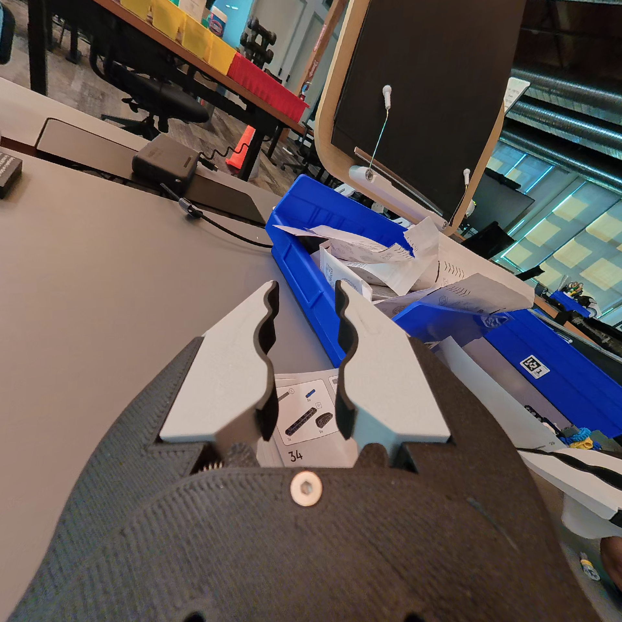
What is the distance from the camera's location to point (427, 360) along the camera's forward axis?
0.085m

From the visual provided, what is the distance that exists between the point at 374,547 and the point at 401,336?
0.063m

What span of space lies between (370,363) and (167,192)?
351 mm

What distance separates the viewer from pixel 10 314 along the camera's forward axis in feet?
0.465

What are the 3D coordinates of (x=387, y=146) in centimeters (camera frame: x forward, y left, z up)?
(33.1, -9.7, 20.9)

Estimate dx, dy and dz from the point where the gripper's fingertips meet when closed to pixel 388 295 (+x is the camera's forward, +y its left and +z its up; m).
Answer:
(0.116, -0.079, 0.001)

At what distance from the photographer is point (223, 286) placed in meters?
0.253

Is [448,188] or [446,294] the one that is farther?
[448,188]

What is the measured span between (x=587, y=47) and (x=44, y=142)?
567.4 cm

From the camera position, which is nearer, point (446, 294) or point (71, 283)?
point (71, 283)

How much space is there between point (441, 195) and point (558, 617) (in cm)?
48.0

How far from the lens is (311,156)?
11.756 ft

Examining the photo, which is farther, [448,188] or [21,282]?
[448,188]

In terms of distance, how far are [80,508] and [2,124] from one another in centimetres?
38.6

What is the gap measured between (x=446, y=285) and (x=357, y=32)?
11.08 inches

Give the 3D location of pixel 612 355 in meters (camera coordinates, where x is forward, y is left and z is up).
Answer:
(0.501, -0.580, -0.086)

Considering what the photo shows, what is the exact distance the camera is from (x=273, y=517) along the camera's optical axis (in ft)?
0.152

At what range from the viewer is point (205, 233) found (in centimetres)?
30.1

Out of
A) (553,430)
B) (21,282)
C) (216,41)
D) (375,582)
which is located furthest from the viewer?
(216,41)

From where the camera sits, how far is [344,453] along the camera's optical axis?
184 mm

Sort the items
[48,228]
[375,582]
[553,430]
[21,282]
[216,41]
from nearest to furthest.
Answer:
[375,582] → [21,282] → [48,228] → [553,430] → [216,41]

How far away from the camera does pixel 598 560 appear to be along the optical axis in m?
0.255

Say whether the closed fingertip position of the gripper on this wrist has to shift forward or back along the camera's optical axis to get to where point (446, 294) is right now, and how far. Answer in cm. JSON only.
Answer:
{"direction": "forward", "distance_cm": 7.5}

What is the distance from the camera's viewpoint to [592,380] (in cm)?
47.7

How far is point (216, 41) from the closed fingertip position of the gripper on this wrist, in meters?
1.546

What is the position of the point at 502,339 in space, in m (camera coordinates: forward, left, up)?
(0.585, -0.431, -0.063)

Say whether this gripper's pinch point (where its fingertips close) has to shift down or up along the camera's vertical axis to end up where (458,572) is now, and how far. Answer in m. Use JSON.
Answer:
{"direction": "down", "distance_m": 0.055}
